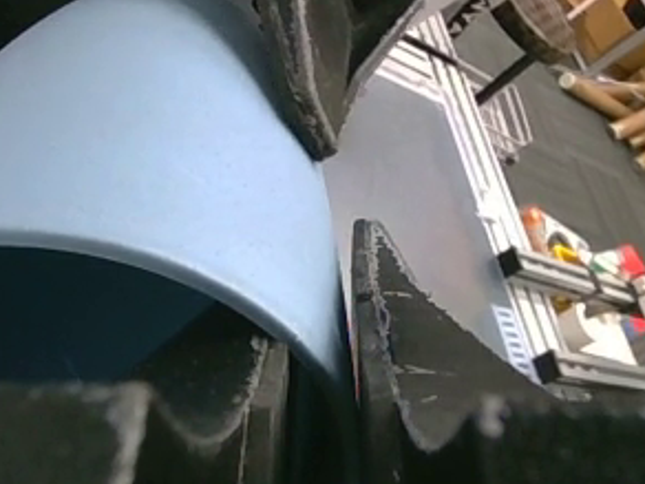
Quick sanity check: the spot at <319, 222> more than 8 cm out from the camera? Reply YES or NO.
YES

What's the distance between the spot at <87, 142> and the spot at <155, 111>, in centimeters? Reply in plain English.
In the real scene, the spot at <87, 142> and the spot at <155, 111> are separated by 1.5 cm, point to point.

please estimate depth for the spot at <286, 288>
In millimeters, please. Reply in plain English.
The distance between the lens and the spot at <286, 288> is 104 mm.

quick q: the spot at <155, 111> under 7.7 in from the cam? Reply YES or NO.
YES

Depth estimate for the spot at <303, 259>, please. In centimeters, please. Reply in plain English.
Seen from the camera, the spot at <303, 259> lies at a depth of 11.4 cm.

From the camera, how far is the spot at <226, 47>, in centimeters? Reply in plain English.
From where the picture was taken, the spot at <226, 47> is about 15.5 cm away.

